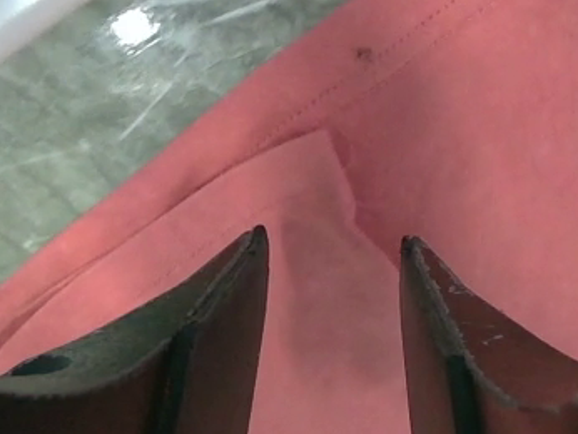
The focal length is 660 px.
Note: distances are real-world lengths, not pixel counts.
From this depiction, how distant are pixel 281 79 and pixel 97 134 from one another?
49mm

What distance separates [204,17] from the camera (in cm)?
15.5

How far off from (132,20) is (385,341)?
0.11 m

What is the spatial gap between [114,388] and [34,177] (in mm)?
122

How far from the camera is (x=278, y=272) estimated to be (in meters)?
0.18

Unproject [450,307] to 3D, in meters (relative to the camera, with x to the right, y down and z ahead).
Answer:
(0.024, 0.014, 0.098)

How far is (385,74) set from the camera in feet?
0.52

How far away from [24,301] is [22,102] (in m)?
0.06

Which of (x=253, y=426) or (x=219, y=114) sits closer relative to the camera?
(x=219, y=114)

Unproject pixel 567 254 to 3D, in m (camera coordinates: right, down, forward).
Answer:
(0.080, 0.011, 0.181)

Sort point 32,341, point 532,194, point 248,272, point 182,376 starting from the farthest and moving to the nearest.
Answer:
1. point 32,341
2. point 532,194
3. point 248,272
4. point 182,376

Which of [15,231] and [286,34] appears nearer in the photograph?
[286,34]

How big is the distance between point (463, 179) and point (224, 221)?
64 mm

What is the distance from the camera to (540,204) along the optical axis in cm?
17.4

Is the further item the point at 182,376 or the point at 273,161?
the point at 273,161

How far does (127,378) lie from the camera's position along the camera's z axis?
7.1 cm

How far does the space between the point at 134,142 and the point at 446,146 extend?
80 mm

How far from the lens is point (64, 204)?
0.585 ft

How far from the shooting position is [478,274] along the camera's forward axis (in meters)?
0.18

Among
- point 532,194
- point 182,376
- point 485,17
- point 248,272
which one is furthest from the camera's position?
point 532,194

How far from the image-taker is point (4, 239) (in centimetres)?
18.3

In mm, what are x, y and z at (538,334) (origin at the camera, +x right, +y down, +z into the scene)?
(75, 36, 193)

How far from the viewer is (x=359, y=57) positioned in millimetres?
157
